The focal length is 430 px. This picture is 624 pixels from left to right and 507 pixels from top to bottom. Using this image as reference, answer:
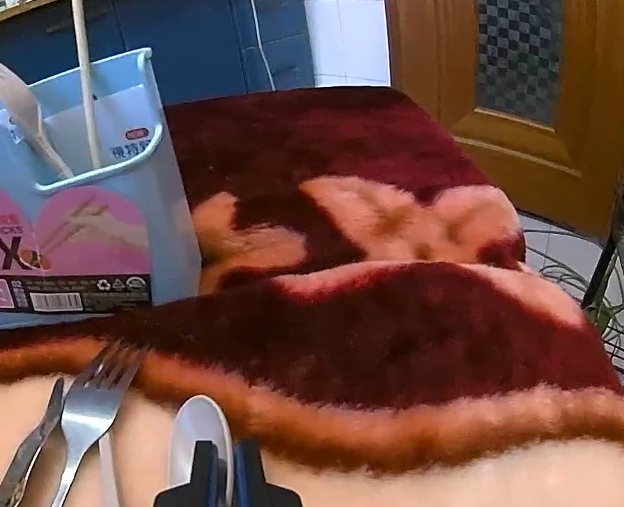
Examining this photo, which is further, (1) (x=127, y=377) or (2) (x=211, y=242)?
(2) (x=211, y=242)

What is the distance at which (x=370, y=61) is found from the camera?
1.388m

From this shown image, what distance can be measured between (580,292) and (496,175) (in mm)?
448

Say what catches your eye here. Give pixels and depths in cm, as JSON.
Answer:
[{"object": "steel spoon", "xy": [12, 475], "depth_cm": 10.8}, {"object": "white plastic spoon", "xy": [196, 420], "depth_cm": 12.3}, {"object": "wooden chopstick", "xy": [85, 71], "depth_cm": 16.8}]

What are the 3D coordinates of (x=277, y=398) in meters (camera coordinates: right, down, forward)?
(-0.011, 0.050, 0.142)

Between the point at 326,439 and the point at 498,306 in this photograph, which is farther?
the point at 498,306

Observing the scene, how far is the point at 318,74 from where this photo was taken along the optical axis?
1503 millimetres

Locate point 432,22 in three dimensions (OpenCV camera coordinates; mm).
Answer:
(388, -699, 1114)

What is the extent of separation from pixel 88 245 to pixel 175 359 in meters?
0.062

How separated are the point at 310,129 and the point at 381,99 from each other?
111 mm

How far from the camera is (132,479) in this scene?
0.116 m

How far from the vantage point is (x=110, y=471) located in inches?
4.58

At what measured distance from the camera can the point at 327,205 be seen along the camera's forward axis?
0.242 metres

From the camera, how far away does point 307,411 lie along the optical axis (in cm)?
13.7

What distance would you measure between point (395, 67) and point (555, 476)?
1.364 m

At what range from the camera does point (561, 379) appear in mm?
143

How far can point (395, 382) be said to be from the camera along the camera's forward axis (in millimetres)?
145
